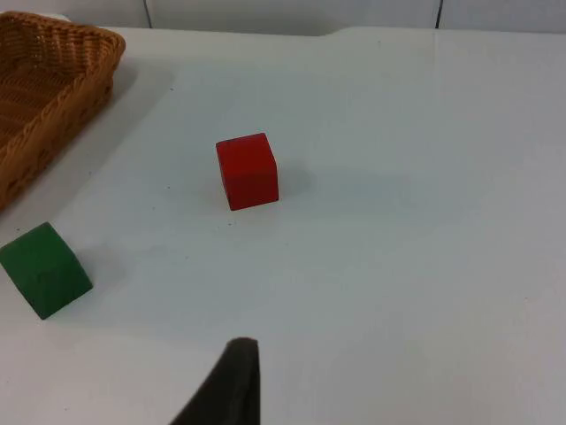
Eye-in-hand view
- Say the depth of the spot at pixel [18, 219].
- Seen from the camera, the spot at pixel [18, 219] lies at a depth of 52.8 cm.
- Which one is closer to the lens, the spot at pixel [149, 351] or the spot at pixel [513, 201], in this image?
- Of the two, the spot at pixel [149, 351] and the spot at pixel [513, 201], the one nearest the camera is the spot at pixel [149, 351].
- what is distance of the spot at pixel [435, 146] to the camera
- The spot at pixel [435, 146] is at a depth of 56.9 cm.
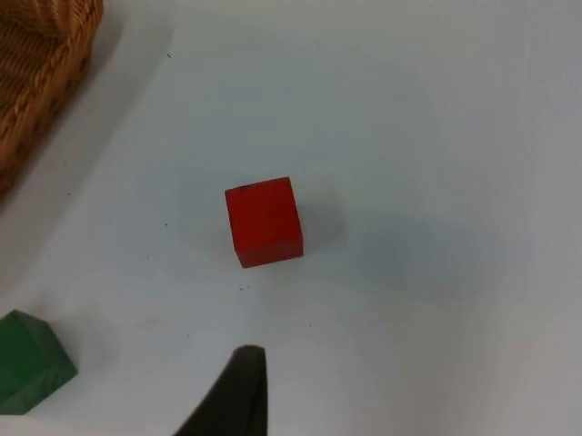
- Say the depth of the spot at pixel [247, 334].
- Seen from the camera, the spot at pixel [247, 334] lies at a depth of 42.0 cm.
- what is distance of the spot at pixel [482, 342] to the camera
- The spot at pixel [482, 342] is at a depth of 41.2 cm.
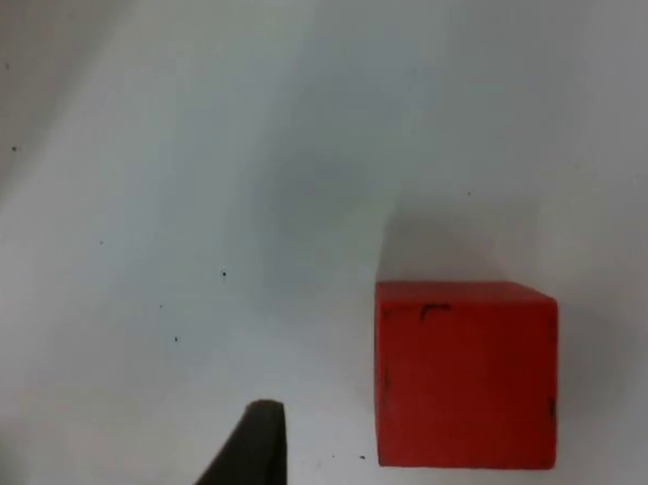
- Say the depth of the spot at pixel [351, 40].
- Seen from the camera, the spot at pixel [351, 40] lies at a depth of 23.4 cm.
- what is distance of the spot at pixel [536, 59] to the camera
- The spot at pixel [536, 59] is at a depth of 23.2 cm.
